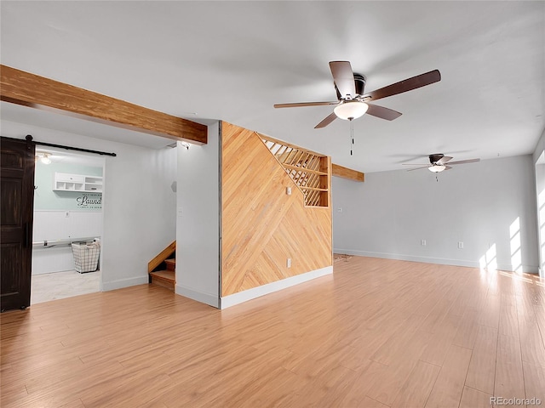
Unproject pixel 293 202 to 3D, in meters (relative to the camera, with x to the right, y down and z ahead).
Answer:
(0.35, -0.02, 4.37)

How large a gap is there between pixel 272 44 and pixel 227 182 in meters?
1.85

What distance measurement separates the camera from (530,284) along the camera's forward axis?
4324mm

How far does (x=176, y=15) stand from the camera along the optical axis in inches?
60.4

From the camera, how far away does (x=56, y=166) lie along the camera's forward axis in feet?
18.4

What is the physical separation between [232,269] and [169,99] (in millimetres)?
2104

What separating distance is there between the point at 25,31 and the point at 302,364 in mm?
3001

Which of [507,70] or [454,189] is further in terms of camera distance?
[454,189]

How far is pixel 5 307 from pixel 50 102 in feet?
8.67

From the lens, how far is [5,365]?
6.48 ft

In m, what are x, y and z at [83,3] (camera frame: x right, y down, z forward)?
(-1.06, -1.12, 1.45)

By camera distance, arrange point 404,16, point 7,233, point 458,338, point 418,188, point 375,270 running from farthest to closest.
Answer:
point 418,188, point 375,270, point 7,233, point 458,338, point 404,16

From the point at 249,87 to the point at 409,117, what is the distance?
6.67 feet

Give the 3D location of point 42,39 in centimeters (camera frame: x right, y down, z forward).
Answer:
(-156, -112, 175)

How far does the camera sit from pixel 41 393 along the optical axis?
5.49 ft

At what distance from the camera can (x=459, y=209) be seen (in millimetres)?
5934

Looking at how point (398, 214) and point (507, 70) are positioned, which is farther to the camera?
point (398, 214)

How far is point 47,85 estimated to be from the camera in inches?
88.4

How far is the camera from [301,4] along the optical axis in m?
1.45

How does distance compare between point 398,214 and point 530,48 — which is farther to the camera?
point 398,214

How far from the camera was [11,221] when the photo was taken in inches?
126

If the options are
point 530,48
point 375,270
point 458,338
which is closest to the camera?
point 530,48

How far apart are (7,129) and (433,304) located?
19.2ft
